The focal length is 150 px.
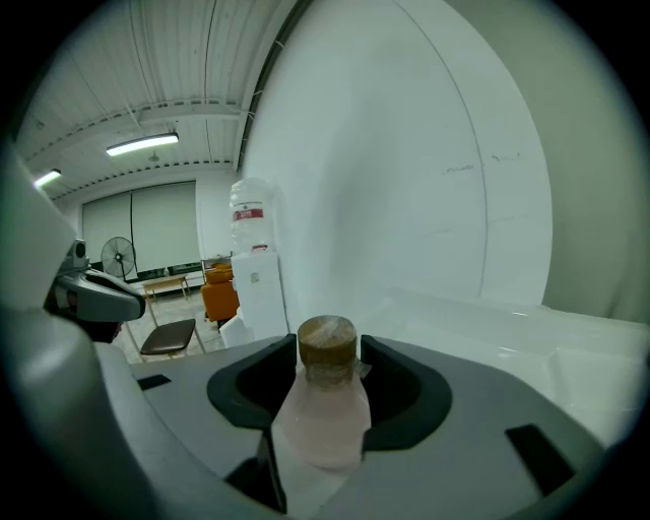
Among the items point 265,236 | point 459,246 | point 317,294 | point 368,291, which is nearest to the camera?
point 459,246

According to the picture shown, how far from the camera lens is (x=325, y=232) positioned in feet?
1.591

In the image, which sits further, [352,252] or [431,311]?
[352,252]

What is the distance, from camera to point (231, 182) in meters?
3.081

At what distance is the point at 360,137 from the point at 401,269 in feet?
1.062

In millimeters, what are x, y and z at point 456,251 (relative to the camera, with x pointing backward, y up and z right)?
(-192, 13, 197)

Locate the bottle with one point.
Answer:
[323, 412]

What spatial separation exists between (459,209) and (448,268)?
92 mm

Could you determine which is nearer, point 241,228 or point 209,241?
point 241,228

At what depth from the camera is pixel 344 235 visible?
40.9 centimetres

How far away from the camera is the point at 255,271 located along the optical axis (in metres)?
0.866

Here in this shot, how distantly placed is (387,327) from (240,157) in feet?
12.898

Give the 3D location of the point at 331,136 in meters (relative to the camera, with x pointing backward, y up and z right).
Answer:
(-0.392, 0.374, 0.014)

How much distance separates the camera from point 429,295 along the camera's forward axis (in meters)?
0.234

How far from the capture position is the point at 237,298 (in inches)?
57.39

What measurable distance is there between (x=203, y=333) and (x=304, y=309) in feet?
5.153

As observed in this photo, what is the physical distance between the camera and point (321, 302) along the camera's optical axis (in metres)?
0.563

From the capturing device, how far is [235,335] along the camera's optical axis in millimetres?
916
